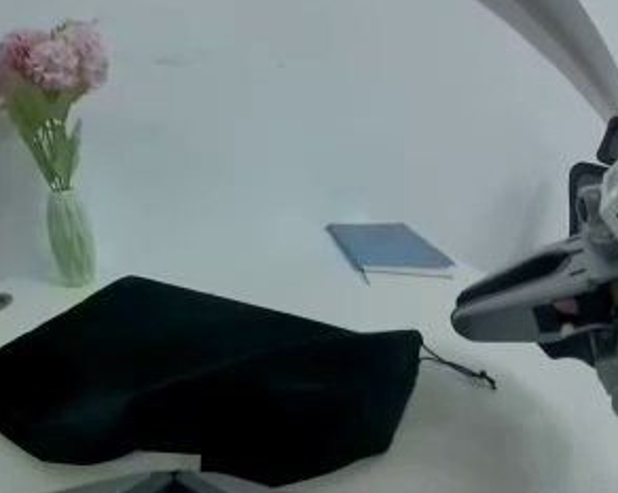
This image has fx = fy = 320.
For this image, determine the depth of point (x=229, y=163). Measure in metres. approx. 0.463 metres
For this image, determine the depth of point (x=210, y=299). Measure in metres. approx. 0.323 metres
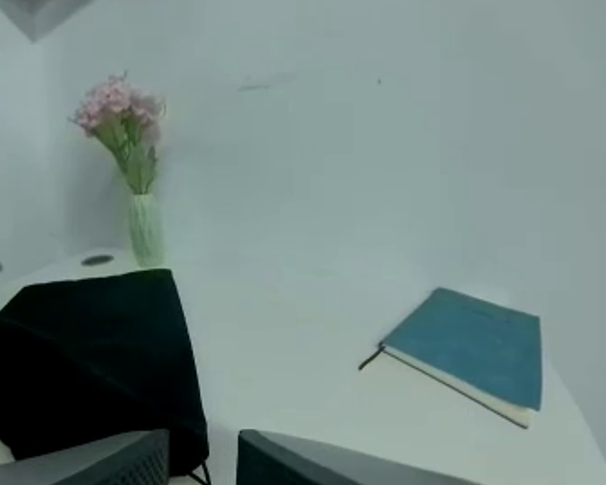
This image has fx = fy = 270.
For this image, determine the depth of point (x=338, y=163). Measure in metres. approx. 0.382 metres
For this image, determine the depth of point (x=96, y=155). Measure in metres. approx. 0.451 metres
